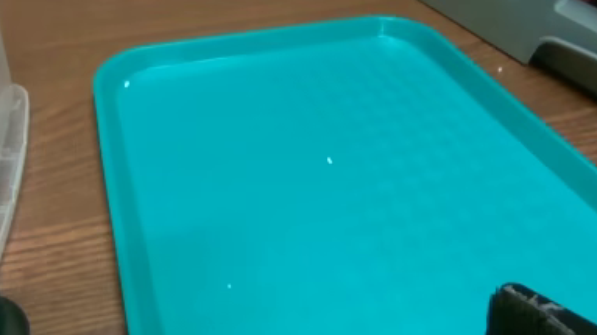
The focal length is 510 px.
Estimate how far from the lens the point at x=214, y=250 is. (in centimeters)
About 28.3 cm.

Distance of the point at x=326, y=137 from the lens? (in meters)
About 0.362 m.

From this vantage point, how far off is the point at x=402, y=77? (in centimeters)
About 42.7 cm.

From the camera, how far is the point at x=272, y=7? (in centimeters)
About 50.9 cm.

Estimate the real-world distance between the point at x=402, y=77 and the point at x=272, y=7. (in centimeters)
About 16.6 cm.

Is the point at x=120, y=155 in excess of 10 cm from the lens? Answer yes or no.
Yes.

